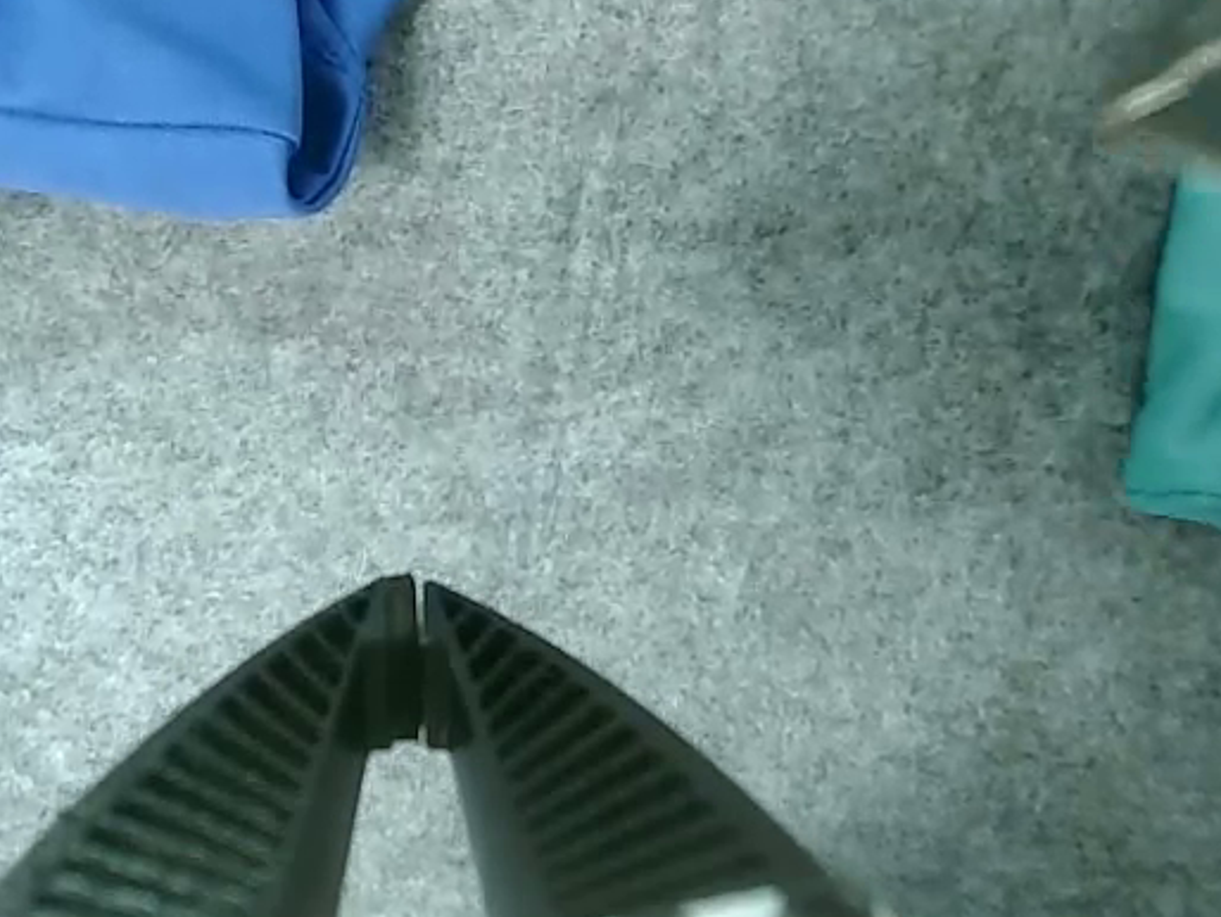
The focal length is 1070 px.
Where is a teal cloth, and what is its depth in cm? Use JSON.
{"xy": [1184, 473], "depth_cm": 20.6}
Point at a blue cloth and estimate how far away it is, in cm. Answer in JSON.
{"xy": [112, 27], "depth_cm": 19.6}
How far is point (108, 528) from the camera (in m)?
0.26
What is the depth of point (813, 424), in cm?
23.6
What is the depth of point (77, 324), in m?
0.26
